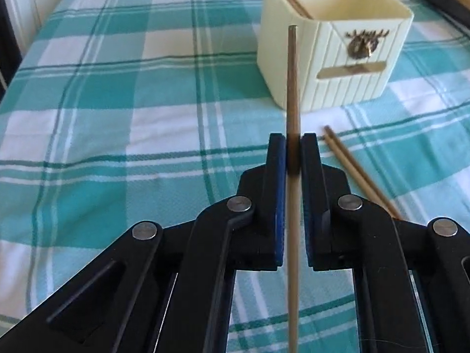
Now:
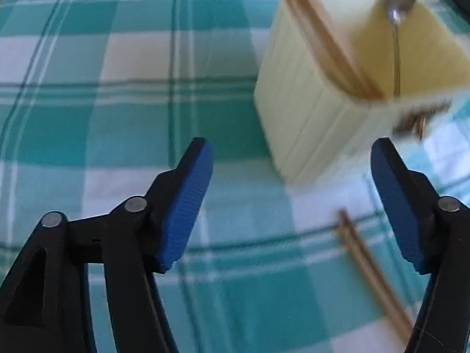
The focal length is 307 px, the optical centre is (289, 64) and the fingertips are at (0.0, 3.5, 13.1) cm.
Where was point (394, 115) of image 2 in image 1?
[343, 37]
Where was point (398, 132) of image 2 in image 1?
[354, 57]
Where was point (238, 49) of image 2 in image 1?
[244, 35]
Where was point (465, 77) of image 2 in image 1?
[398, 13]
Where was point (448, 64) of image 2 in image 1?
[386, 8]
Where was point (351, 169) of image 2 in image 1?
[329, 99]
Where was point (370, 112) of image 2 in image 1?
[321, 26]
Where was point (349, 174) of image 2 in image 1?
[330, 105]
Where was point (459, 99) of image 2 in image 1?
[397, 31]
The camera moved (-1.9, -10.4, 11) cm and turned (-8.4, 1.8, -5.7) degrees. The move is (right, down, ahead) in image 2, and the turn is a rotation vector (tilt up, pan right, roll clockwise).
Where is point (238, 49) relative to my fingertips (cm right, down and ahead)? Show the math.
Match in image 1: (244, 35)
Lens distortion: small
With the camera's turn undone = (244, 35) rotated by (8.4, -1.8, 5.7) degrees = (238, -17)
Shift in y = -17 − 49 = -66 px
Pixels from centre = -17 − 64 = -81 px
Depth = (focal length × move down − pixels from centre × move ahead) / shift = (307 × (-10.4) − (-81) × 11) / (-66) = (-3192.8 − (-891)) / (-66) = -2301.8 / (-66) = 34.9 cm
Right of the camera = (x − centre x) × depth / focal length = (238 − 289) × 34.9 / 307 = -5.8 cm
Down from the camera = (y − centre y) × depth / focal length = (49 − 64) × 34.9 / 307 = -1.7 cm
Offset = (right, down, depth) − fingertips = (-5.8, -1.7, 34.9) − (0.0, 3.5, 13.1) = (-5.8, -5.2, 21.8) cm
Between the fingers? no
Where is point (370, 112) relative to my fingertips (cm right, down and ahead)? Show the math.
Match in image 1: (321, 26)
Lens distortion: small
With the camera's turn undone = (321, 26) rotated by (8.4, -1.8, 5.7) degrees = (318, -18)
Shift in y = -18 − 112 = -130 px
Pixels from centre = -18 − 64 = -82 px
Depth = (focal length × move down − pixels from centre × move ahead) / shift = (307 × (-10.4) − (-82) × 11) / (-130) = (-3192.8 − (-902)) / (-130) = -2290.8 / (-130) = 17.6 cm
Right of the camera ≈ 4.8 cm
Down from the camera ≈ 2.8 cm
Offset = (right, down, depth) − fingertips = (4.8, 2.8, 17.6) − (0.0, 3.5, 13.1) = (4.8, -0.7, 4.5) cm
Between the fingers? no
